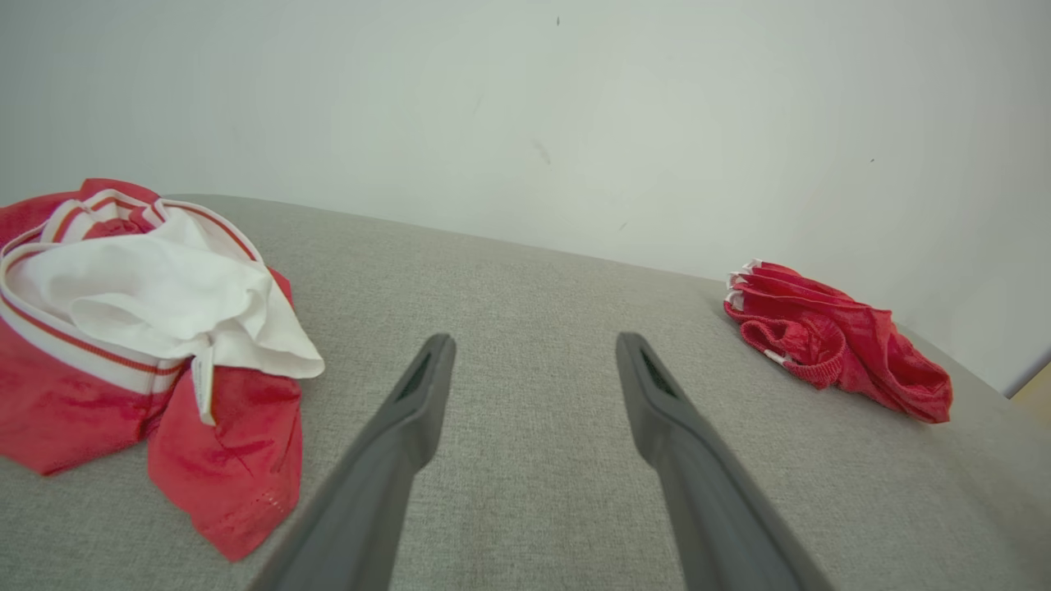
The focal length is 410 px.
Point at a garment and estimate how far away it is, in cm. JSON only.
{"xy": [826, 335], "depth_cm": 32.6}
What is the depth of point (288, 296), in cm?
26.5
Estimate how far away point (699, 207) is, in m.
0.669
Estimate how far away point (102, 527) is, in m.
0.143
